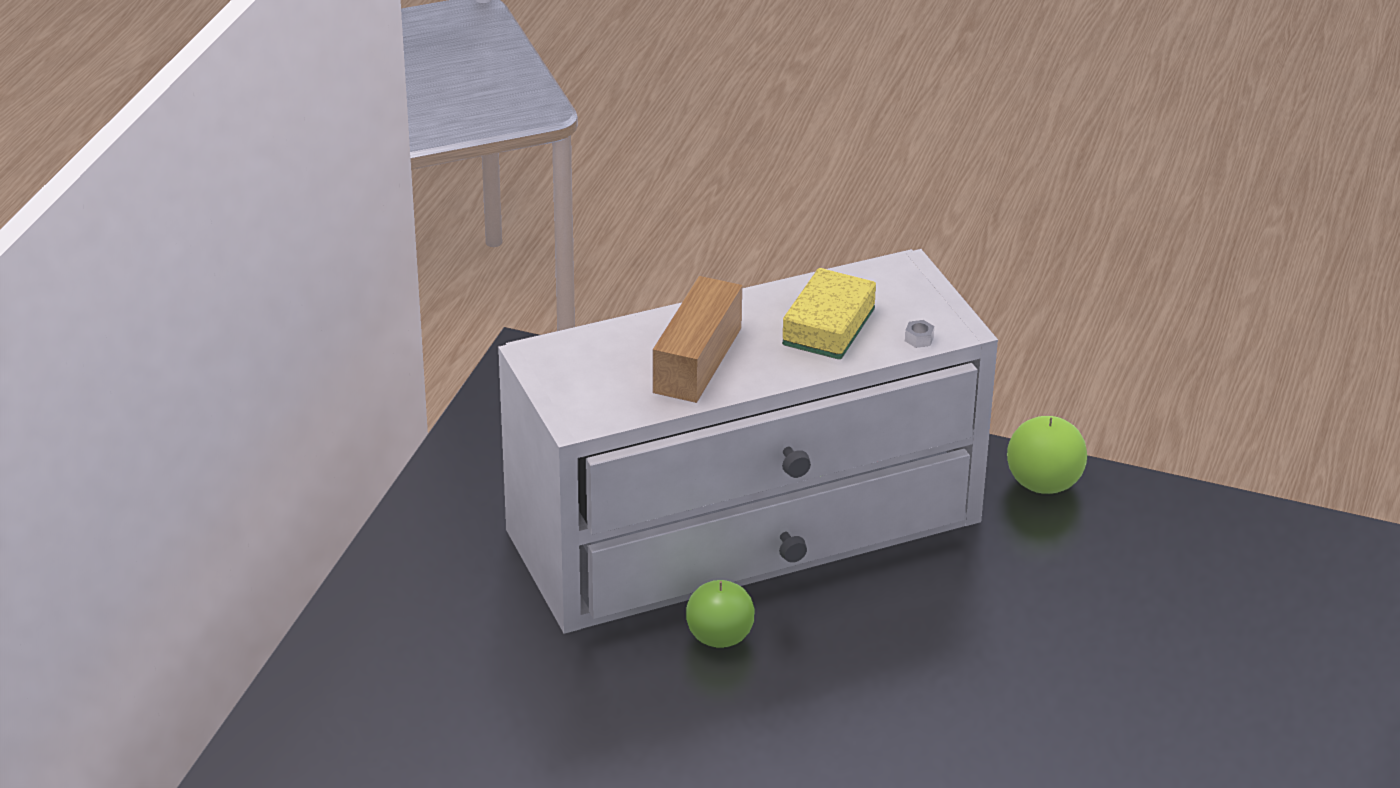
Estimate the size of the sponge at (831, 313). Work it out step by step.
True size ≈ 7.3 cm
Edge pixels: (792, 304), (865, 322)
Apparent size = sqrt((865 - 792)^2 + (322 - 304)^2) = 75 px
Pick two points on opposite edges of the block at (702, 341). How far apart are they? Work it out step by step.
True size ≈ 6.3 cm
Edge pixels: (670, 322), (724, 355)
Apparent size = sqrt((724 - 670)^2 + (355 - 322)^2) = 63 px
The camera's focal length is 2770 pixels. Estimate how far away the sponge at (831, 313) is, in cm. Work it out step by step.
Distance = focal length * true size / apparent size = 2770 * 7.3 / 75 = 269.6 cm
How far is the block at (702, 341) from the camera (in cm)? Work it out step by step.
Distance = focal length * true size / apparent size = 2770 * 6.3 / 63 = 277.0 cm
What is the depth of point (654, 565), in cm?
267.0
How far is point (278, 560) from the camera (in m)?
2.908
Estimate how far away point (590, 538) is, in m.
2.633
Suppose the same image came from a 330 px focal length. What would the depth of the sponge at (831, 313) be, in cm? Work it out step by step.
Distance = focal length * true size / apparent size = 330 * 7.3 / 75 = 32.1 cm
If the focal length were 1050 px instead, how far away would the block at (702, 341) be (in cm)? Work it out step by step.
Distance = focal length * true size / apparent size = 1050 * 6.3 / 63 = 105.0 cm
